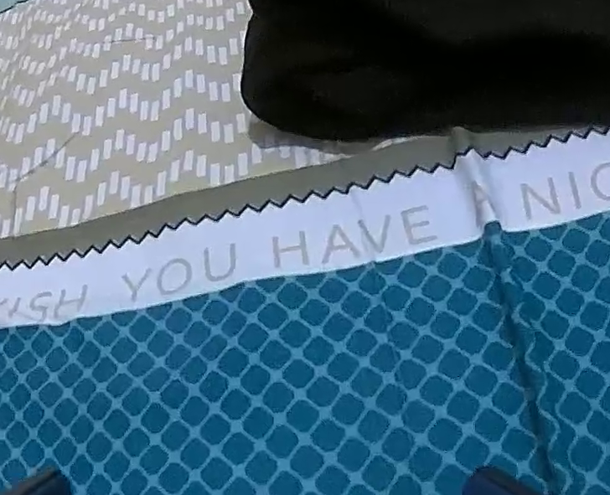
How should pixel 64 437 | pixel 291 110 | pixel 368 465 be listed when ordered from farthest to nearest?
1. pixel 291 110
2. pixel 64 437
3. pixel 368 465

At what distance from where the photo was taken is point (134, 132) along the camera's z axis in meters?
0.334

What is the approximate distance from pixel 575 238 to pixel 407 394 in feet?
0.309

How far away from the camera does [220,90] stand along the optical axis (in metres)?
0.339

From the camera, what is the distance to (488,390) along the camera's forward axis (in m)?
0.206

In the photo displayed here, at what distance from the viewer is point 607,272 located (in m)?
0.222

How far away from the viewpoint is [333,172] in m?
0.285

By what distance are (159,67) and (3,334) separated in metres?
0.186

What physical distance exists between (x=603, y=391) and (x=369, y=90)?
0.157 meters

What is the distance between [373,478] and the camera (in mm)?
198

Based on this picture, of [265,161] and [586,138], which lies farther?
[265,161]

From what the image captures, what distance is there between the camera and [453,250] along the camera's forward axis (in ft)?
0.804

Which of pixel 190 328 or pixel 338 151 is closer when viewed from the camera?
pixel 190 328

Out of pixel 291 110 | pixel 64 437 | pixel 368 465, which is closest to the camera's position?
pixel 368 465

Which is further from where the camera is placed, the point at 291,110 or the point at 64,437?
the point at 291,110

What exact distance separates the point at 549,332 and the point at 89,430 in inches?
7.13

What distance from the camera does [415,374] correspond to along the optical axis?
0.713 ft

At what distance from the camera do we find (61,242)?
0.967 ft

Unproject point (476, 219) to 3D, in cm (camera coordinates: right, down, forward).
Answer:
(7.0, -1.3, 25.0)

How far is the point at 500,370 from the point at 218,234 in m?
0.134

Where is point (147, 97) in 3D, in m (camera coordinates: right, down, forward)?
(-0.090, -0.089, 0.349)

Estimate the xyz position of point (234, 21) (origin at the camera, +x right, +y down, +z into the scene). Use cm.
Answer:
(-4.3, -14.4, 37.6)

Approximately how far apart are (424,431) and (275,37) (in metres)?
0.174
